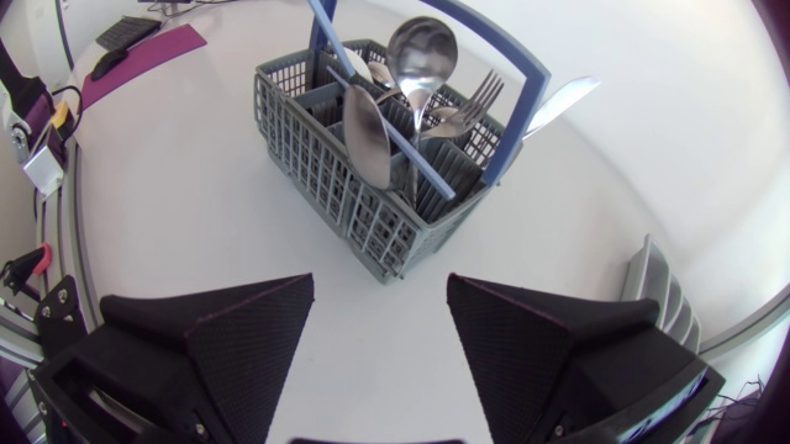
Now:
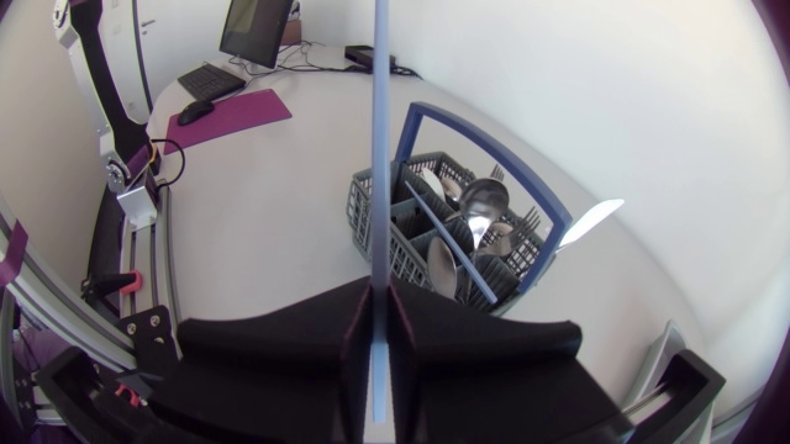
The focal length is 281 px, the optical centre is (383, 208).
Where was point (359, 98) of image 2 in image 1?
[281, 16]
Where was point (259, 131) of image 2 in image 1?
[171, 63]
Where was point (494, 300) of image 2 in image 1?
[452, 195]
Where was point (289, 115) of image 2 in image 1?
[204, 42]
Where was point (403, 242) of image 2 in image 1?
[319, 131]
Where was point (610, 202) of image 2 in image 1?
[582, 83]
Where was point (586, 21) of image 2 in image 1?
out of view
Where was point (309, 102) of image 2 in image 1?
[225, 28]
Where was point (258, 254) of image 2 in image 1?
[164, 190]
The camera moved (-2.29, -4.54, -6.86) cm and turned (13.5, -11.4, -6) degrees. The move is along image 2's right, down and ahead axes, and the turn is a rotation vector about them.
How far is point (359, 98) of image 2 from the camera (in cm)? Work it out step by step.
In image 1: (281, 16)
Lens distortion: too large to triangulate
Estimated depth: about 80.1 cm
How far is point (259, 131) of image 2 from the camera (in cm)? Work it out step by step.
In image 1: (171, 63)
Lens distortion: too large to triangulate
Estimated depth: about 60.9 cm
